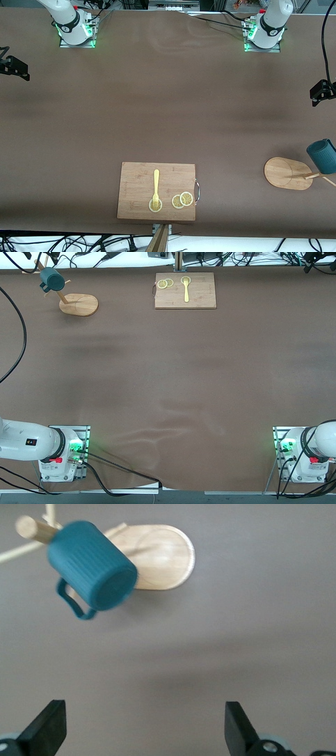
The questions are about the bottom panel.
To be in line with the cup @ (92, 574), the fingertips should slide 2.9 in to the left.
Projected onto the approach axis, the distance from the fingertips to the cup @ (92, 574) comes to 6.4 in.
